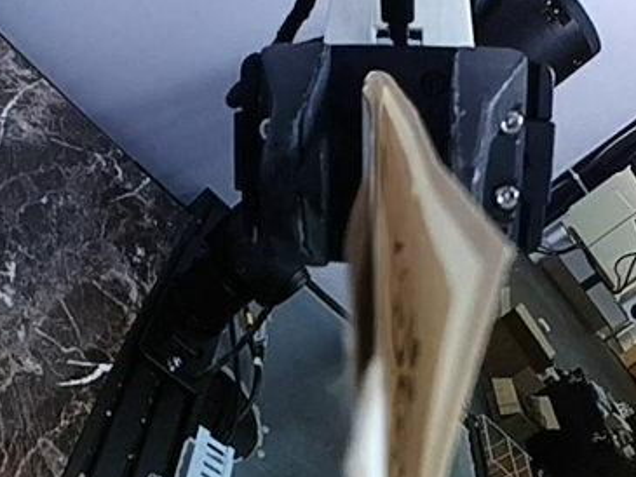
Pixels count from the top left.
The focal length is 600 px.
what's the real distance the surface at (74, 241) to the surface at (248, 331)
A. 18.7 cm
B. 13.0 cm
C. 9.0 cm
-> A
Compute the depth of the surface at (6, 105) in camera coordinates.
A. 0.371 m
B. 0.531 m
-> B
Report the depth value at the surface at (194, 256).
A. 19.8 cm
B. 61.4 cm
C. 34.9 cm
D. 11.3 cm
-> B
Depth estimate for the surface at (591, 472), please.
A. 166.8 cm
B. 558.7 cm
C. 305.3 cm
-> C
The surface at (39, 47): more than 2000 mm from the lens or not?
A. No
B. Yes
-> A
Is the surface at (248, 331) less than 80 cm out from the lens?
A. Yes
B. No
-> A
